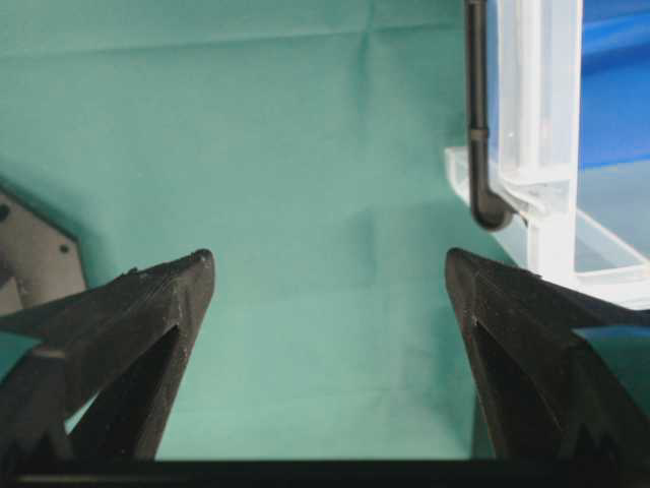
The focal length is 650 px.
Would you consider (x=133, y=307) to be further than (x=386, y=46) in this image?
No

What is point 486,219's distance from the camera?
311mm

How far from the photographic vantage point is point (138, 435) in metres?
0.125

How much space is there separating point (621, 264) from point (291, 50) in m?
0.211

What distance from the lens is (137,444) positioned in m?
0.124

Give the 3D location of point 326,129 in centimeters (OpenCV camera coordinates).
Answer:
(0.7, -6.6, 39.1)

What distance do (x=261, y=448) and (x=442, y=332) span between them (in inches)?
6.10

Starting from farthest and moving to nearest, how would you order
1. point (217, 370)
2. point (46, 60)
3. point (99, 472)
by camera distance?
point (217, 370)
point (46, 60)
point (99, 472)

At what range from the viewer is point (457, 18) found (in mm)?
378

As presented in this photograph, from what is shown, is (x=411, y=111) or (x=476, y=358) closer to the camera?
(x=476, y=358)

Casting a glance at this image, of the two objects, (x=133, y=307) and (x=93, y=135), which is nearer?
(x=133, y=307)

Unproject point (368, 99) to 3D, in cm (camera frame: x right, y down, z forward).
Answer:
(3.2, -8.4, 38.8)

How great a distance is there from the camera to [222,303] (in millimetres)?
425

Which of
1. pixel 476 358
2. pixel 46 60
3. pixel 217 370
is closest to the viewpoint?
pixel 476 358

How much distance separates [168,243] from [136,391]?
28.1 cm

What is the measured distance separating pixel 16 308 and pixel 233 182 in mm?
156

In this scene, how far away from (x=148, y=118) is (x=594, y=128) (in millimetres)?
267

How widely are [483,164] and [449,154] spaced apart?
3.53 inches

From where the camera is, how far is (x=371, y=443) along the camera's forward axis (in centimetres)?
47.4

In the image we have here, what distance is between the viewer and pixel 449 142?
0.402 m

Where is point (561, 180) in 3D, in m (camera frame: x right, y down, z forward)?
(0.093, -0.022, 0.244)

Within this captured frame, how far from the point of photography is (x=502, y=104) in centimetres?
24.6

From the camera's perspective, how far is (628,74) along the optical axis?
38.2cm
